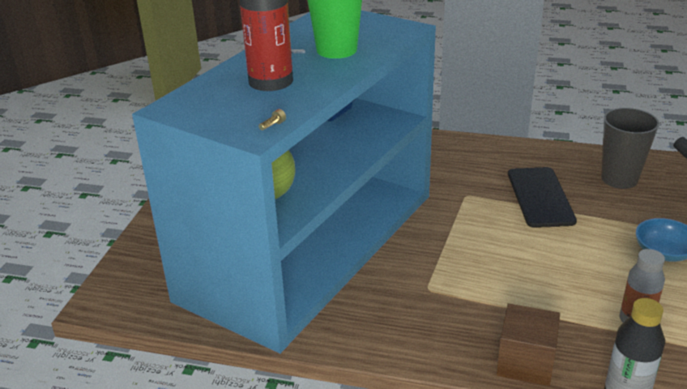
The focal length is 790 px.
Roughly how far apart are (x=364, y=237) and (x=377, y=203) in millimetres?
88

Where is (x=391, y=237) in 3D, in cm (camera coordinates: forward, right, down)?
(116.8, 7.2, 6.4)

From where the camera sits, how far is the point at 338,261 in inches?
43.24

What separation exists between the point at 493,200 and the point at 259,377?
118.4 cm

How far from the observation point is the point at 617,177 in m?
1.246

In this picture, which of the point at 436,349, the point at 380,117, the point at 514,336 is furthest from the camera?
the point at 380,117

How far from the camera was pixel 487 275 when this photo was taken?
1090 mm

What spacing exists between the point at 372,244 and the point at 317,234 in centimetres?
8.3

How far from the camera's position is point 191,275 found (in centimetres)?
100.2

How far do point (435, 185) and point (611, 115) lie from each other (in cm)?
29.9

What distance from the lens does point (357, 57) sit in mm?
1012

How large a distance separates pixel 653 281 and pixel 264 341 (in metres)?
0.482

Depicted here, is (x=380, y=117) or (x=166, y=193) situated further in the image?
(x=380, y=117)

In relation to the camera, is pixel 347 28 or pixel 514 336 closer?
pixel 514 336

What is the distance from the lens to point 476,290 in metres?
1.064

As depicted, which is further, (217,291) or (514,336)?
(217,291)

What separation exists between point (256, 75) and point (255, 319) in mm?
299

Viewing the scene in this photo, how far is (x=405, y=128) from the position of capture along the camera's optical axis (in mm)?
1129

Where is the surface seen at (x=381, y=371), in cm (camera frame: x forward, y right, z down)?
(95.0, 4.6, 21.4)

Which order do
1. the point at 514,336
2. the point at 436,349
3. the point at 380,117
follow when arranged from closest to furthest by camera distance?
the point at 514,336 → the point at 436,349 → the point at 380,117

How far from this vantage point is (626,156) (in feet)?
3.985

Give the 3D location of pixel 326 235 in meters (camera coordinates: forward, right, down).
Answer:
(1.149, -0.025, 0.060)

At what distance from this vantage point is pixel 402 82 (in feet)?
3.769
